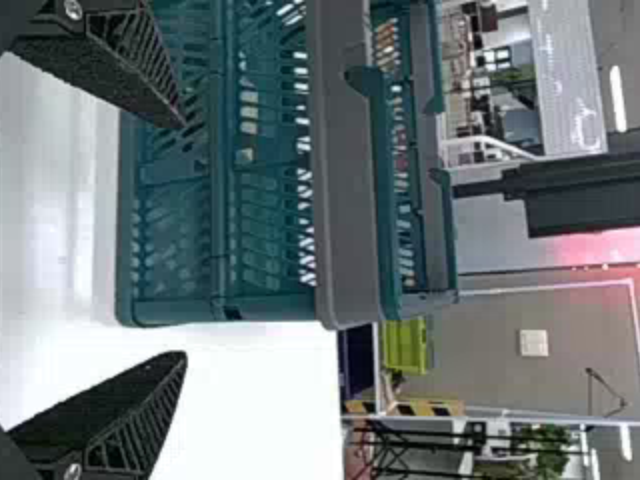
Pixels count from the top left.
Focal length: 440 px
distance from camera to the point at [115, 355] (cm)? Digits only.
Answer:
38.1
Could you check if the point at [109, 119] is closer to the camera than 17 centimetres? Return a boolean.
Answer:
false
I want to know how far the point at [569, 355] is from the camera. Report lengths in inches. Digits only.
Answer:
76.4
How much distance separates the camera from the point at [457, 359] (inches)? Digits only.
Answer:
85.6
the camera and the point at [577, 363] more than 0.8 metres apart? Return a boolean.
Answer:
true
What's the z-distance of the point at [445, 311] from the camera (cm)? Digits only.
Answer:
223.4
